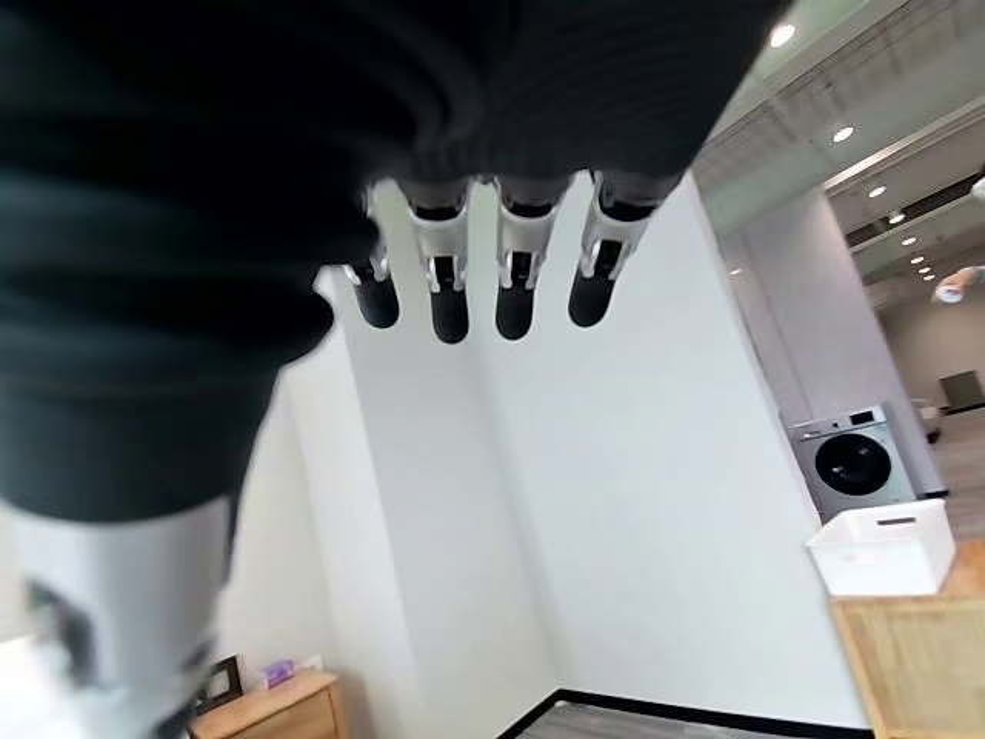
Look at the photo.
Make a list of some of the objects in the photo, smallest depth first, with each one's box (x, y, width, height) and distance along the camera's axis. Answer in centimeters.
1. wooden cabinet: [834, 542, 151, 197], 96.5 cm
2. white plastic basket: [806, 499, 150, 97], 100.2 cm
3. purple tissue pack: [262, 659, 34, 29], 164.1 cm

